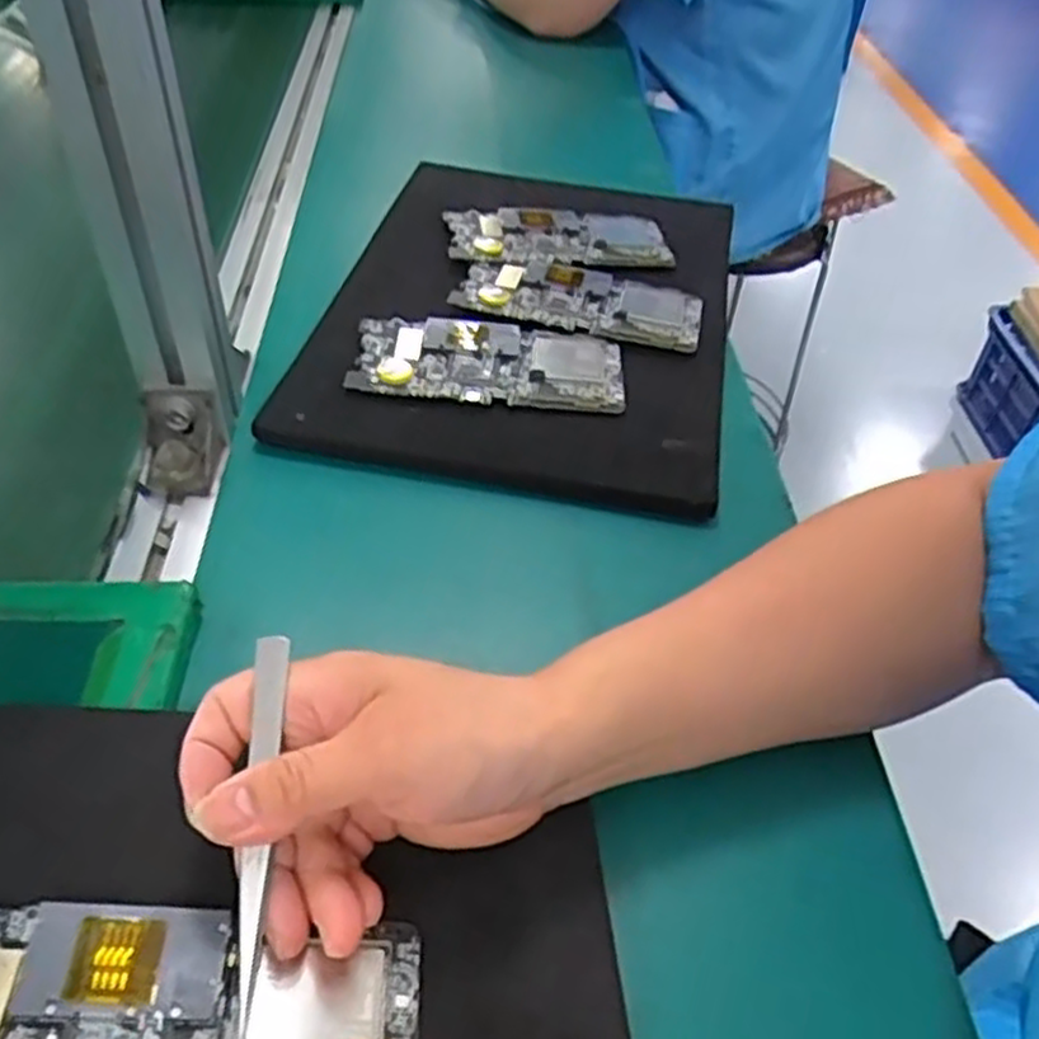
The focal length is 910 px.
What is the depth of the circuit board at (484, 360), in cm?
52.9
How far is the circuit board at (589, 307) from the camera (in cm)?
58.5
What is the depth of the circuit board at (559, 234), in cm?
63.5
